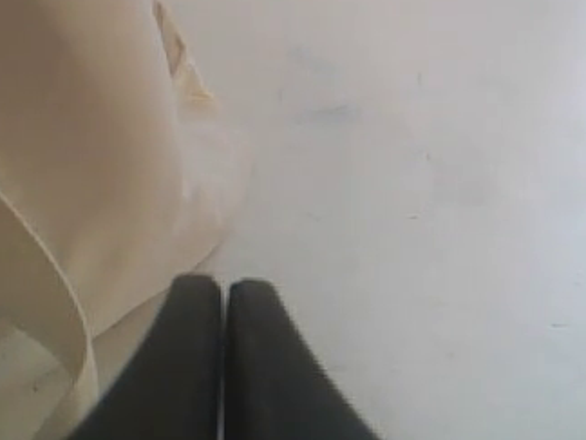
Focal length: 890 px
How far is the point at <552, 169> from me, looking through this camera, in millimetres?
approximately 401 mm
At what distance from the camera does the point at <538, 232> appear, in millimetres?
approximately 370 mm
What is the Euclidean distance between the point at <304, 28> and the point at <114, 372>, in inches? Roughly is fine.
approximately 10 in
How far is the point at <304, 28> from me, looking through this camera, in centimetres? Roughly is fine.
approximately 48 cm
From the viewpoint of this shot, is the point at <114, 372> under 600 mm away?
yes
